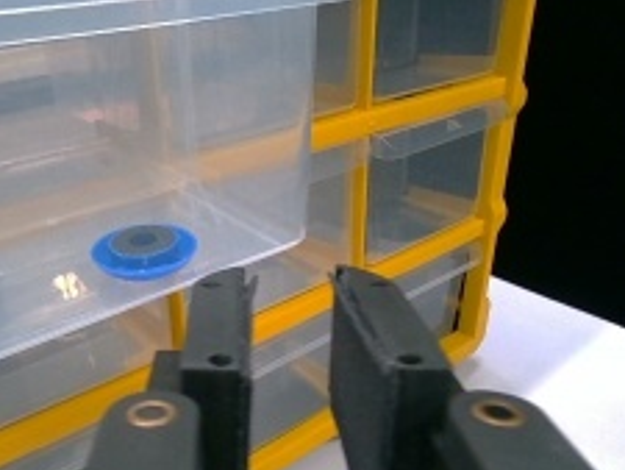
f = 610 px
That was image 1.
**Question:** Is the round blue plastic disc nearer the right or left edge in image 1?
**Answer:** Left

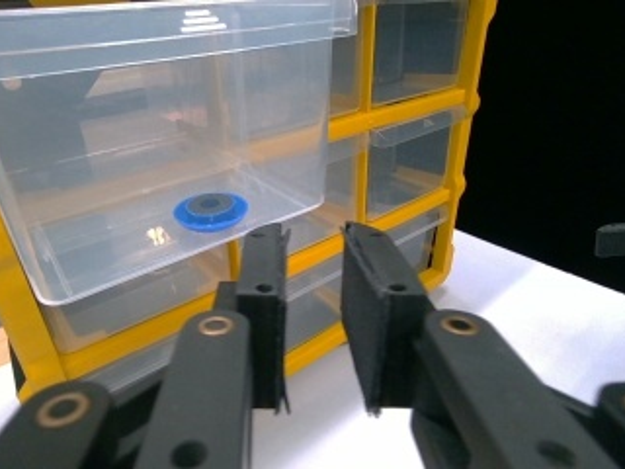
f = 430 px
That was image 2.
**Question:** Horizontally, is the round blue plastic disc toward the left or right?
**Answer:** Left

